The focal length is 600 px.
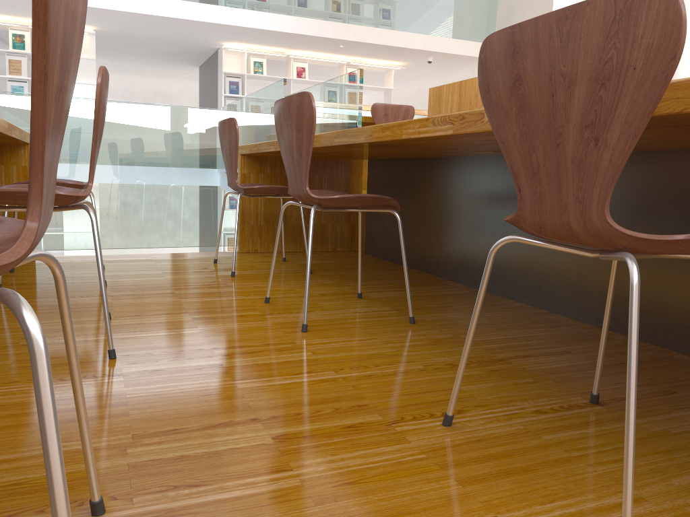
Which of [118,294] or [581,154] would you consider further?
[118,294]

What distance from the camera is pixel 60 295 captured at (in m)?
0.69

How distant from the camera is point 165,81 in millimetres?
12482

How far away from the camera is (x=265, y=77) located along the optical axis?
9.16m

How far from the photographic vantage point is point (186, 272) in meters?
2.69

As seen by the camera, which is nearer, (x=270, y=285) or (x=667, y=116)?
(x=667, y=116)

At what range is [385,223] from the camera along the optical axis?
10.8ft

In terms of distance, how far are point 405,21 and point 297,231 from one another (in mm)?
6272

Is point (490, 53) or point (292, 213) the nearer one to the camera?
point (490, 53)

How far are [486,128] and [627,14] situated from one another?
0.53 metres

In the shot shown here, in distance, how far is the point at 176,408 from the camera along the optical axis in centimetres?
115

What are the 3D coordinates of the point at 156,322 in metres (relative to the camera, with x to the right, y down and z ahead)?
(-0.57, 0.19, 1.80)

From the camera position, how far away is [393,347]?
161cm

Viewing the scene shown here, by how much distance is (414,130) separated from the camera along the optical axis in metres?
1.53

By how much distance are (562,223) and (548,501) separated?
1.33ft

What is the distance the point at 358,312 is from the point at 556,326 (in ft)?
2.11

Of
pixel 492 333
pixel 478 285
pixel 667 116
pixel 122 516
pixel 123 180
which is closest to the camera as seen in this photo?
pixel 122 516

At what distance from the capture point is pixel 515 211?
2.29m

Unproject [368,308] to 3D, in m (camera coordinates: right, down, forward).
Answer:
(0.08, 0.18, 2.08)

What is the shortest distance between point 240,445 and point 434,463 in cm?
32

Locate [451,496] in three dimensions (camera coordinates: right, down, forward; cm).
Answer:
(15, 34, 87)

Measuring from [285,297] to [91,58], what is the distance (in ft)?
24.1

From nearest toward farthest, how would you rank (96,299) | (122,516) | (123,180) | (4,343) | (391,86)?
(122,516) → (4,343) → (96,299) → (123,180) → (391,86)
